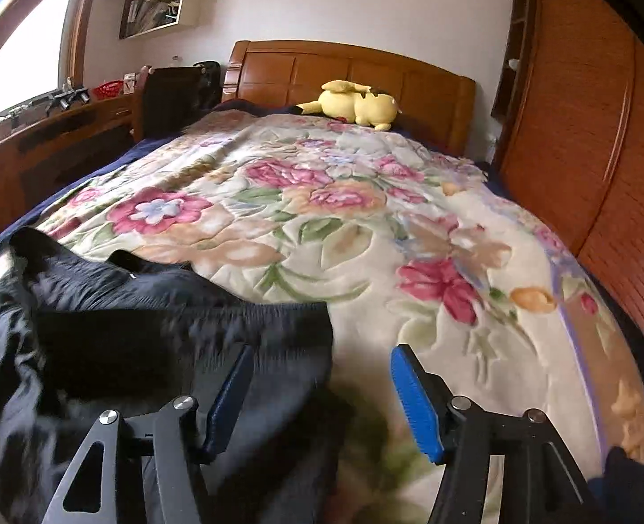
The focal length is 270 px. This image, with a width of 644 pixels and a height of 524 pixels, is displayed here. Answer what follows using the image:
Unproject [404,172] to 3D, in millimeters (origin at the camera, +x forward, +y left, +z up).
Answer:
(873, -272, 299)

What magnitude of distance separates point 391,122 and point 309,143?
0.412m

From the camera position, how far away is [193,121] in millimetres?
1139

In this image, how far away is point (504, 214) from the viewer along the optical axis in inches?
23.69

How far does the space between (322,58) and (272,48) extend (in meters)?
0.286

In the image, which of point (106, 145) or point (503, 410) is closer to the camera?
point (503, 410)

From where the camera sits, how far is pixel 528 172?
2.845ft

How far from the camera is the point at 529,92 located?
2.634 ft

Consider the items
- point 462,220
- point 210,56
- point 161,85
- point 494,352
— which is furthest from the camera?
point 210,56

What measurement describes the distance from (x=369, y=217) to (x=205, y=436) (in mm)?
538

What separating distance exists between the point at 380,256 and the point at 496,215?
0.399 meters

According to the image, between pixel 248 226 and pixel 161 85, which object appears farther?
pixel 161 85

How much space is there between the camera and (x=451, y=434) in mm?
63

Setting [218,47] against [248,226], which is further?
[218,47]

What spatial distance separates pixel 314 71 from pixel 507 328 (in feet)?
4.717

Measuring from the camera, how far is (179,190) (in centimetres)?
60.3

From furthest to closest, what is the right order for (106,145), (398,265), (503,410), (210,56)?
(210,56)
(106,145)
(398,265)
(503,410)

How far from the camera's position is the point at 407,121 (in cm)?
128.4

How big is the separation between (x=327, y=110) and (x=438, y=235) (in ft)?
2.840

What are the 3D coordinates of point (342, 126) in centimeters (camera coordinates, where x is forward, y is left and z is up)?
(113.0, -8.7, 59.1)

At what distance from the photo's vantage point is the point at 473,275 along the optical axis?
1.454 feet

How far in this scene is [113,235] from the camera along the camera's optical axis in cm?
43.4

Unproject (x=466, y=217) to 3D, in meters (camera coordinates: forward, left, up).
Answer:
(0.637, -0.363, 0.115)
